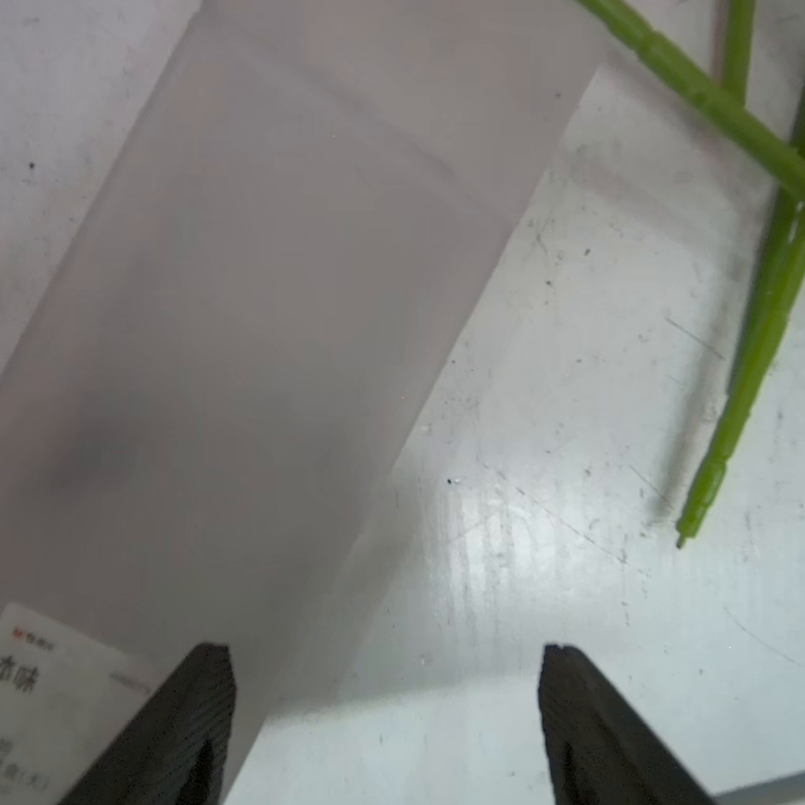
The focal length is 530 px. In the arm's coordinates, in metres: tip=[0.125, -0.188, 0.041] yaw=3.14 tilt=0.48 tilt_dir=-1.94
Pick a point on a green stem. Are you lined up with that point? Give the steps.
Green stem: at (687, 90)
Going straight down, the gripper lands at: (356, 595)
Error right in the picture ≈ 0.070 m
Error up in the picture ≈ 0.107 m
Picture right, in the arm's axes = (cos(yaw), sin(yaw)) = (cos(3.14), sin(3.14)) = (-1.000, 0.002)
Picture up, in the arm's axes = (-sin(yaw), cos(yaw)) = (-0.002, -1.000)
Move = error right × picture right + error up × picture up = 0.070 × (-1.000, 0.002) + 0.107 × (-0.002, -1.000) = (-0.070, -0.107) m
New position = tip + move = (0.125, -0.188) + (-0.070, -0.107) = (0.055, -0.295) m
Length of the move = √((-0.070)² + (-0.107)²) = 0.128 m
Lined up (within 0.02 m)? 0.128 ≥ 0.02, so no
